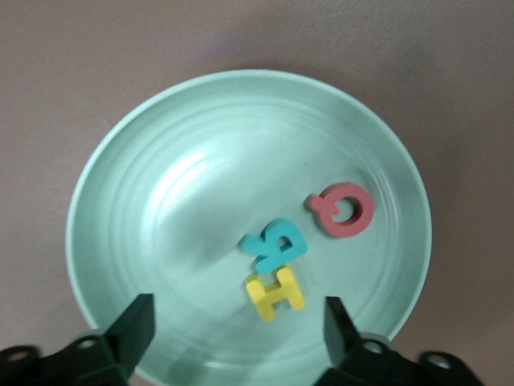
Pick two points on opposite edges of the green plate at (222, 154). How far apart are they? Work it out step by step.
True span ~ 19.2 cm
Opposite edges: (67, 227), (430, 227)
Apparent span = 430 - 67 = 363 px
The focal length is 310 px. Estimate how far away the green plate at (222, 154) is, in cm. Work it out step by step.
Depth = focal length * true span / apparent span = 310 * 19.2 / 363 = 16.4 cm
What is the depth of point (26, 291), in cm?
19.9
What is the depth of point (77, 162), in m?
0.179
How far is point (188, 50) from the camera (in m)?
0.166
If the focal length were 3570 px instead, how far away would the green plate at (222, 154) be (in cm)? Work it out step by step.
Depth = focal length * true span / apparent span = 3570 * 19.2 / 363 = 188.8 cm
